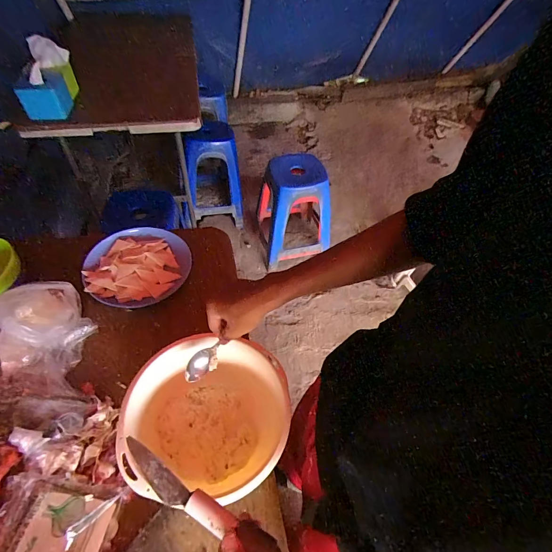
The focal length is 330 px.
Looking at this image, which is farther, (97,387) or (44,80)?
(44,80)

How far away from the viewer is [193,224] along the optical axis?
1.768 metres

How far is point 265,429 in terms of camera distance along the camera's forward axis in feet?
1.873

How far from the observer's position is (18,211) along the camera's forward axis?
1456 millimetres

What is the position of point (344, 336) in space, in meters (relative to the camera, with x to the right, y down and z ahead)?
(0.318, 0.281, 1.543)

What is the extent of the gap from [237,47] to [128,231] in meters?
2.001

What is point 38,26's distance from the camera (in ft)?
3.400

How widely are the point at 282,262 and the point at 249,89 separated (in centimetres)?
164.8

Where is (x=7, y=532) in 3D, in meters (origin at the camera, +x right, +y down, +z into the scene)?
(-0.345, 0.329, 0.427)

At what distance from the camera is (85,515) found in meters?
0.462

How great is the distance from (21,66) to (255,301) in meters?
1.182

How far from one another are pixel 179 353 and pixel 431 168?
2.503 metres

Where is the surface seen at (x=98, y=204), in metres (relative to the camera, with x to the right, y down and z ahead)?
(-0.849, -0.341, 1.590)

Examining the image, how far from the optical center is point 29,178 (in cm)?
139.7

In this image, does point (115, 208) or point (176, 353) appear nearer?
point (176, 353)

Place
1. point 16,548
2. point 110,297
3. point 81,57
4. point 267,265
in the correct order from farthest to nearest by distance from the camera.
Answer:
point 267,265, point 81,57, point 110,297, point 16,548

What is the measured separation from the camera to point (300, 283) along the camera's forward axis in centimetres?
41.0

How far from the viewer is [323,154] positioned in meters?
2.436

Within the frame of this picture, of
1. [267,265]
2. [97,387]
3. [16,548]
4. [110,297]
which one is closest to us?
[16,548]

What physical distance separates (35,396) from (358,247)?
56.6 centimetres

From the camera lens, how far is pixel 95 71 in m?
1.248

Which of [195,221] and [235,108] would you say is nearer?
[195,221]

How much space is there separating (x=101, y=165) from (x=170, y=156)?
297mm
